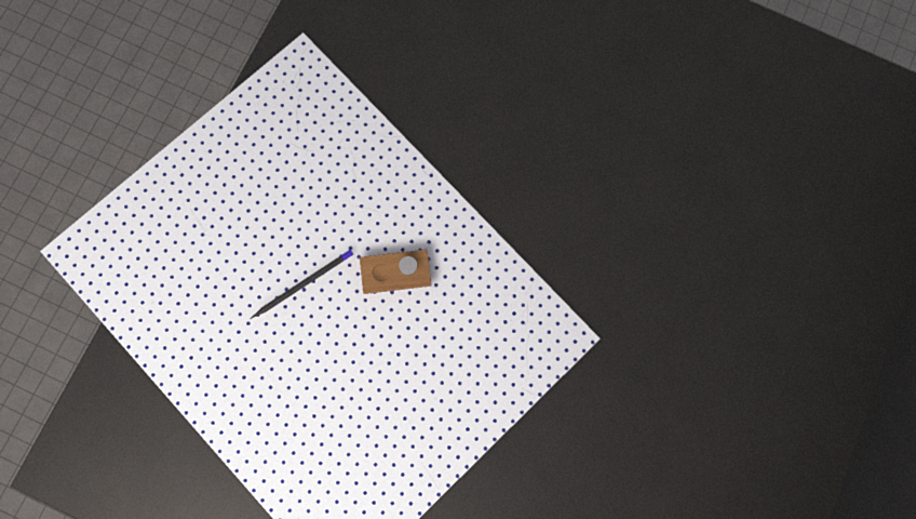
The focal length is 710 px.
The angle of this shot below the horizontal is 80 degrees.
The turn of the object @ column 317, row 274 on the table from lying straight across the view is 34 degrees.
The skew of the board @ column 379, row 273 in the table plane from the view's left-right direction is 7 degrees.
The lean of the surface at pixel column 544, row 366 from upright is 90 degrees.
